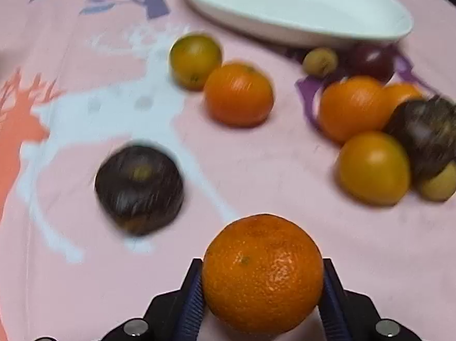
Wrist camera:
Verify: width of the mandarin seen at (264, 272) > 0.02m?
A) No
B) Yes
B
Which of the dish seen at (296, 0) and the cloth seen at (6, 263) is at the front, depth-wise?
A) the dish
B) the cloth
B
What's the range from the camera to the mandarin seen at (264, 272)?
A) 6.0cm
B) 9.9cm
B
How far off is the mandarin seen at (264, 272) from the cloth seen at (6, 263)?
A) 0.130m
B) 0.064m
A
